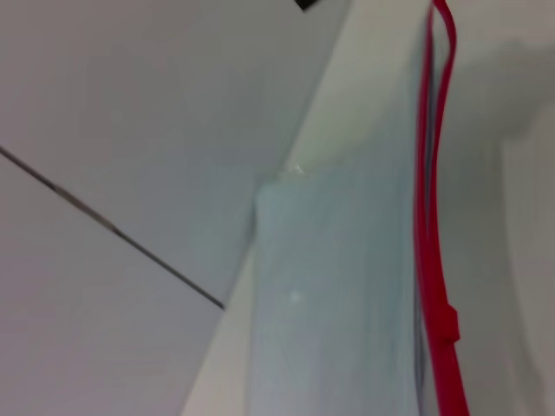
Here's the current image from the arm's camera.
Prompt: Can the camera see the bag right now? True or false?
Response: true

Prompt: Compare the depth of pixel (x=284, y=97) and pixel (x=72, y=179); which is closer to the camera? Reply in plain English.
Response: In this photo, of pixel (x=284, y=97) and pixel (x=72, y=179), the one closer to the camera is pixel (x=72, y=179).

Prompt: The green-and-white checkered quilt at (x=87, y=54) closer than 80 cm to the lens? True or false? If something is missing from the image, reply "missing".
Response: missing

